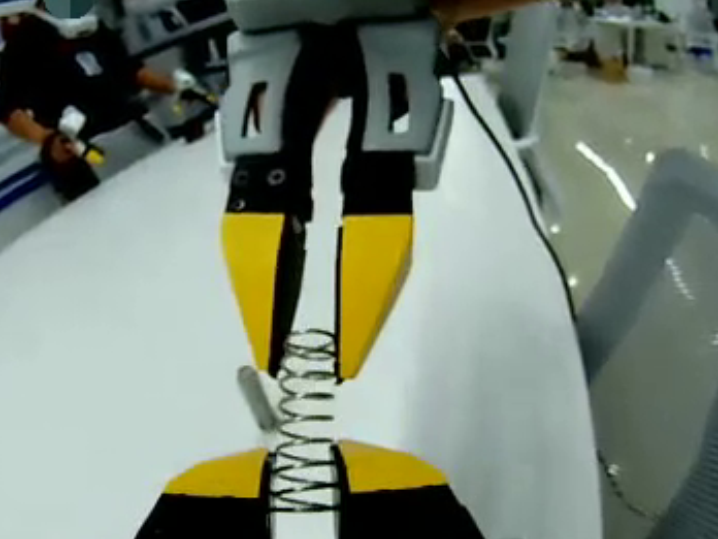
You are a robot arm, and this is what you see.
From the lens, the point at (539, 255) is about 43.4 centimeters away.
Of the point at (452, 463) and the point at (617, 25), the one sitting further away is the point at (617, 25).
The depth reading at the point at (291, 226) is 13.1 centimeters.
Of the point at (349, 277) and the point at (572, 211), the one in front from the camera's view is the point at (349, 277).
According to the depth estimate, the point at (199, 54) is 318.5 centimeters from the camera.
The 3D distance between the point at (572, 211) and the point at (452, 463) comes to 230.3 centimeters.
